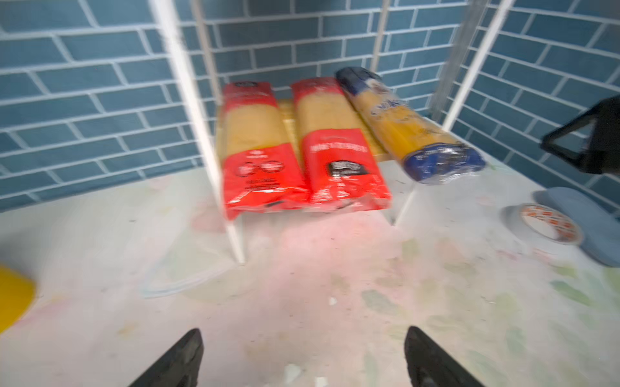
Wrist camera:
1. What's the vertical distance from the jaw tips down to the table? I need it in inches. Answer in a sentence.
The drop is 8.4 inches.
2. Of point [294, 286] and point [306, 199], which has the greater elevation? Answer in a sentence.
Point [306, 199] is higher.
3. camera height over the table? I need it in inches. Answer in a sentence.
The camera is at 12.5 inches.
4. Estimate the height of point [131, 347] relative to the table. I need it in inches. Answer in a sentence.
It's 0.0 inches up.
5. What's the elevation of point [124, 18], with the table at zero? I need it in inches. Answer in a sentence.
Its height is 10.0 inches.
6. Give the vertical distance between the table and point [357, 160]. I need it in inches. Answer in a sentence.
It's 7.2 inches up.
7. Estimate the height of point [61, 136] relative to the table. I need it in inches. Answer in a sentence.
Its height is 3.6 inches.
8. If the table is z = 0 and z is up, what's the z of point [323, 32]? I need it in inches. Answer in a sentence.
It's 8.5 inches up.
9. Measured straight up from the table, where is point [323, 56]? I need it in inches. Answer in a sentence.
Its height is 6.8 inches.
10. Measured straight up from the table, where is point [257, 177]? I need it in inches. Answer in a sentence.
It's 7.1 inches up.
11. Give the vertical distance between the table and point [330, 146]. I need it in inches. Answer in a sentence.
Its height is 7.2 inches.
